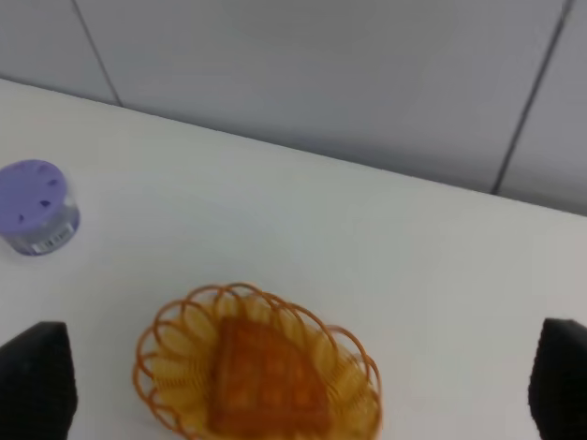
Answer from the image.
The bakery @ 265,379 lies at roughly 0.387 meters from the camera.
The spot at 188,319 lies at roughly 0.445 meters from the camera.
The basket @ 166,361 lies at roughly 0.425 meters from the camera.
